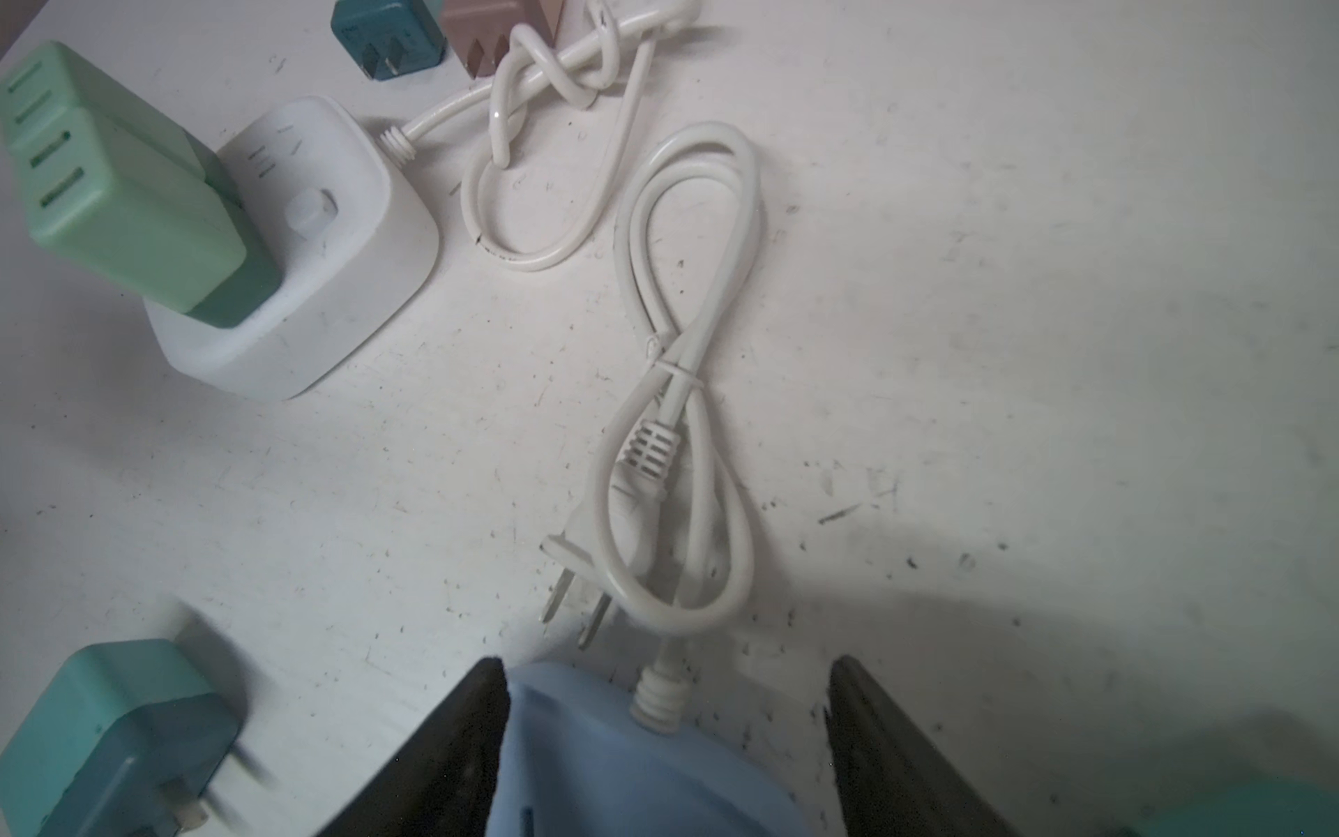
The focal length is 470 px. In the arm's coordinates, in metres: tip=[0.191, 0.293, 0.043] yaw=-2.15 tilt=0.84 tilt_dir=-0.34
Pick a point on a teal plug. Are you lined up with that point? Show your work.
Teal plug: pixel (114, 754)
Where the gripper would land if lowered vertically: (679, 667)
Error right in the image: about -0.149 m
Error up in the image: about -0.021 m
Image right, in the arm's axes = (cos(yaw), sin(yaw)) = (cos(-2.15), sin(-2.15)) = (-0.547, -0.837)
Image up, in the arm's axes = (-sin(yaw), cos(yaw)) = (0.837, -0.547)
Move = error right * image right + error up * image up = -0.149 * (-0.547, -0.837) + (-0.021) * (0.837, -0.547) = (0.064, 0.136) m
New position = tip + move = (0.191, 0.293) + (0.064, 0.136) = (0.255, 0.429) m
Length of the move = sqrt(0.064^2 + 0.136^2) = 0.150 m
Lined up (within 0.02 m)? 0.150 >= 0.02, so no
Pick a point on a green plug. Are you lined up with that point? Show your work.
Green plug: pixel (132, 204)
Where the gripper would land if lowered vertically: (679, 667)
Error right in the image: about -0.127 m
Error up in the image: about 0.102 m
Image right, in the arm's axes = (cos(yaw), sin(yaw)) = (cos(-2.15), sin(-2.15)) = (-0.547, -0.837)
Image up, in the arm's axes = (-sin(yaw), cos(yaw)) = (0.837, -0.547)
Move = error right * image right + error up * image up = -0.127 * (-0.547, -0.837) + 0.102 * (0.837, -0.547) = (0.155, 0.051) m
New position = tip + move = (0.191, 0.293) + (0.155, 0.051) = (0.346, 0.344) m
Length of the move = sqrt(0.155^2 + 0.051^2) = 0.163 m
Lined up (within 0.02 m)? 0.163 >= 0.02, so no
